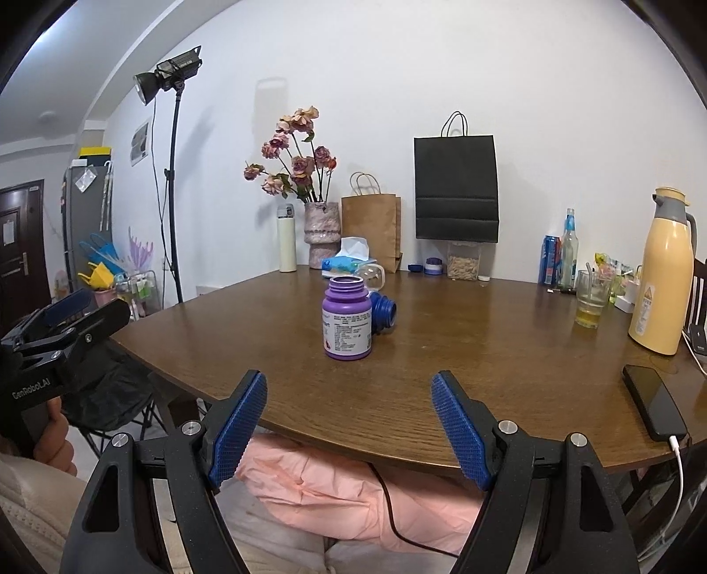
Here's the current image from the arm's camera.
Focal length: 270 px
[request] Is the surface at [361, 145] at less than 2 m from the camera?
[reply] Yes.
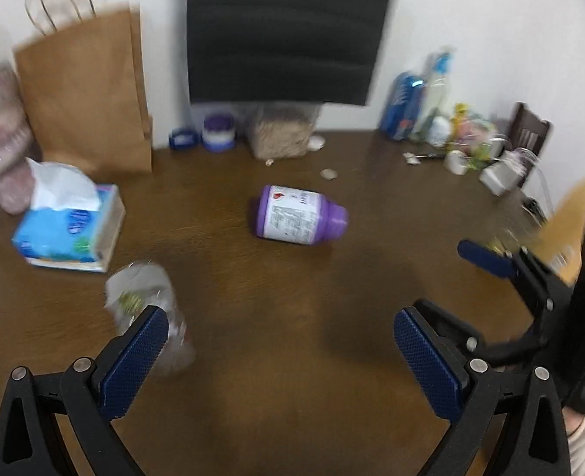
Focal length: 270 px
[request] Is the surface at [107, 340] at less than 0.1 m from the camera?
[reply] No.
